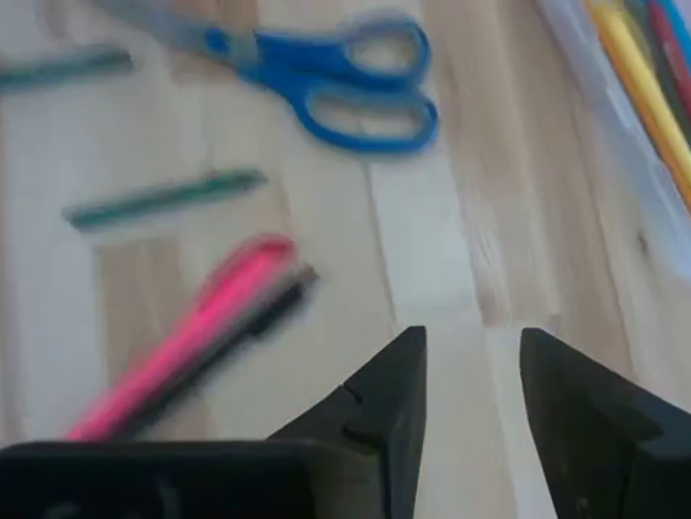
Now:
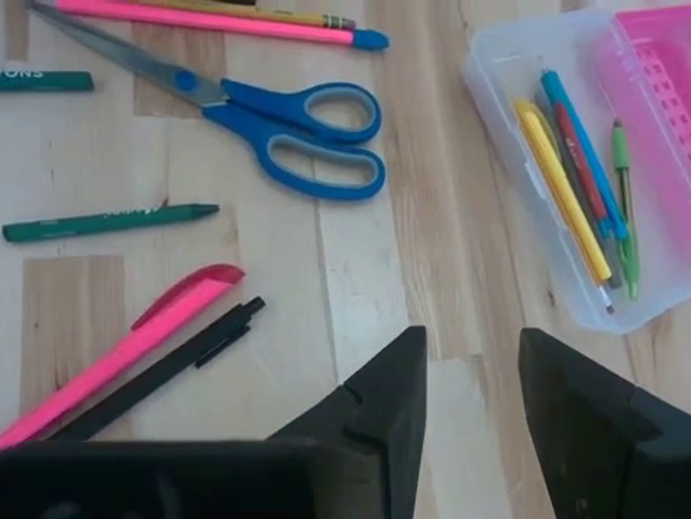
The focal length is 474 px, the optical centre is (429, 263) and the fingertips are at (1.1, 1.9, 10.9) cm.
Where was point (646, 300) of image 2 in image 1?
out of view
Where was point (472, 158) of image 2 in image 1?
[543, 86]
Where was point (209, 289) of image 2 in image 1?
[263, 266]
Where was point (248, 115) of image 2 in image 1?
[285, 70]
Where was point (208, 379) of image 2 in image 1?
[270, 355]
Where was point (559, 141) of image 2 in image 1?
[654, 47]
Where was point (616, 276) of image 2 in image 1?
out of view
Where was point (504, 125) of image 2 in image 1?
[578, 38]
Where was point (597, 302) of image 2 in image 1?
out of view
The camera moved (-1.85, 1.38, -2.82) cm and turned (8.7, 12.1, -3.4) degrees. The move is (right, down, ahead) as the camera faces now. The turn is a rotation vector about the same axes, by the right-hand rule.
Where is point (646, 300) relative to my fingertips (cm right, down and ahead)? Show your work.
Match in image 1: out of view, so can't triangulate
Depth ≈ 33.3 cm
Right of the camera = (x - centre x) · depth / focal length = (646 - 429) · 33.3 / 474 = 15.2 cm
Down from the camera = (y - centre y) · depth / focal length = (300 - 263) · 33.3 / 474 = 2.6 cm
From the fingertips = (right, down, depth) - fingertips = (15.2, 2.6, 33.3) - (1.1, 1.9, 10.9) = (14.1, 0.7, 22.4) cm
If I closed now, would that point be between the fingertips? no
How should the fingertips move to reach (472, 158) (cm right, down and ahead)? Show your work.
Match in image 1: (543, 86)
Lens distortion: small
With the camera's turn undone = (543, 86) rotated by (-8.7, -12.1, 3.4) degrees = (446, 172)
Disparity in x = 446 - 472 = -26 px
Pixels from centre = 446 - 429 = 17 px
Depth = (focal length · move right - pixels from centre · move ahead) / disparity = (474 · (-1.85) - 17 · (-2.82)) / (-26) = (-876.9 - (-47.94)) / (-26) = -828.96 / (-26) = 31.9 cm
Right of the camera = (x - centre x) · depth / focal length = (472 - 429) · 31.9 / 474 = 2.9 cm
Down from the camera = (y - centre y) · depth / focal length = (158 - 263) · 31.9 / 474 = -7.1 cm
From the fingertips = (right, down, depth) - fingertips = (2.9, -7.1, 31.9) - (1.1, 1.9, 10.9) = (1.8, -9.0, 21.0) cm
If I closed now, would that point be between the fingertips? no
